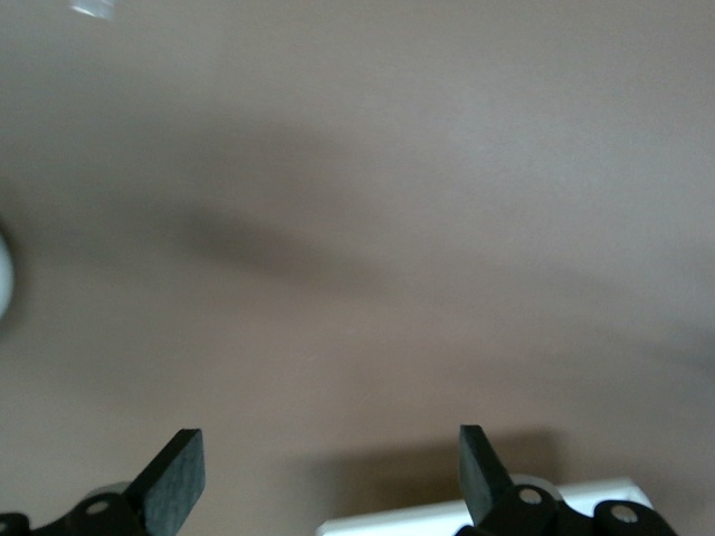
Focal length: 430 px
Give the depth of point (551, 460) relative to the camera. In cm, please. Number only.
42.3
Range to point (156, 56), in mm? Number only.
302
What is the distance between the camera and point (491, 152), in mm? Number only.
328
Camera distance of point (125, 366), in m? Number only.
0.380
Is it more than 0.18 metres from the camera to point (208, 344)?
Yes.
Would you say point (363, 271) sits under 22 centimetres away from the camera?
No.
